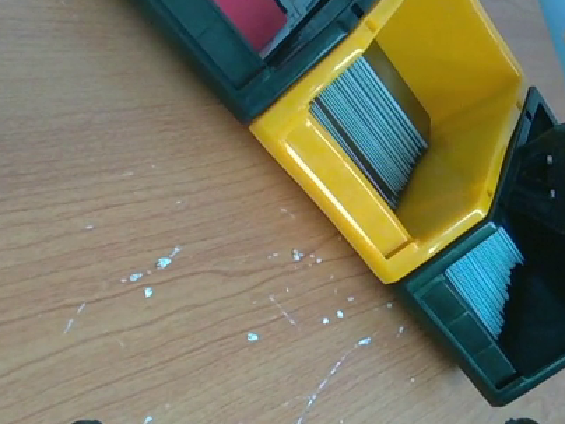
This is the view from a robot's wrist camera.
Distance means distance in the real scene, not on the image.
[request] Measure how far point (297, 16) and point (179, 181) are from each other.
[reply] 13.3 cm
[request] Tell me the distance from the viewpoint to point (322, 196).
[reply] 29.6 cm
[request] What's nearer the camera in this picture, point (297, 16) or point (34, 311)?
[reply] point (34, 311)
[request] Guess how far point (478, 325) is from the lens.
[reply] 32.9 cm
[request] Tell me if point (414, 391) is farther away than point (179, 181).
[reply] yep
